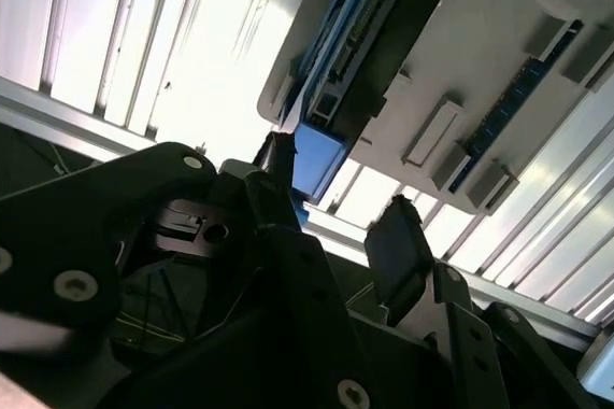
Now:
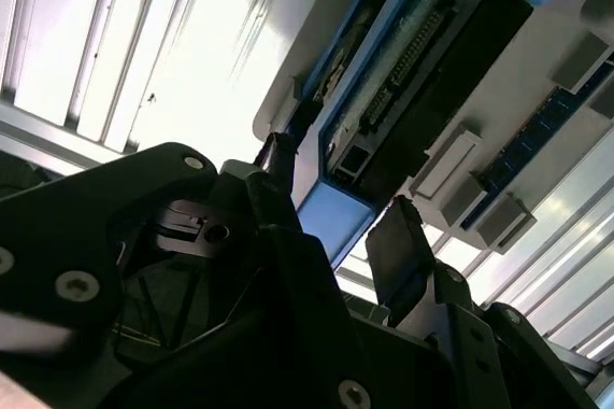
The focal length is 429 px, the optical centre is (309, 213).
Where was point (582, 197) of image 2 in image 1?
[564, 160]
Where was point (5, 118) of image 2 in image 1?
[44, 109]
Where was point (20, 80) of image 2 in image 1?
[55, 74]
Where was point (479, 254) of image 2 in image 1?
[472, 220]
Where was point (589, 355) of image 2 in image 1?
[587, 318]
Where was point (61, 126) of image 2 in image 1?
[91, 114]
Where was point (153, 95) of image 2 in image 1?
[169, 83]
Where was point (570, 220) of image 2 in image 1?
[557, 182]
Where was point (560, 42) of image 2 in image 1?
[529, 16]
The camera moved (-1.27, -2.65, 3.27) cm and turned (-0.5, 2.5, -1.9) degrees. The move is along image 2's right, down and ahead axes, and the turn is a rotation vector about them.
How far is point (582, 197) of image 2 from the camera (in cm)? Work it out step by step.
Match in image 1: (564, 160)
Lens distortion: small
Corrected for the turn = (564, 160) rotated by (0.5, -2.5, 1.9) degrees = (541, 166)
Shift in x = 541 - 582 = -41 px
Pixels from centre = 541 - 309 = 232 px
Depth = (focal length × move right - pixels from centre × move ahead) / shift = (429 × (-1.27) - 232 × 3.27) / (-41) = (-544.83 - 758.64) / (-41) = -1303.47 / (-41) = 31.8 cm
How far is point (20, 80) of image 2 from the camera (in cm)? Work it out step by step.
Match in image 1: (55, 74)
Lens distortion: small
Corrected for the turn = (55, 74) rotated by (0.5, -2.5, 1.9) degrees = (33, 57)
Shift in y = 57 - 80 = -23 px
Pixels from centre = 57 - 213 = -156 px
Depth = (focal length × move down - pixels from centre × move ahead) / shift = (429 × (-2.65) - (-156) × 3.27) / (-23) = (-1136.85 - (-510.12)) / (-23) = -626.73 / (-23) = 27.2 cm
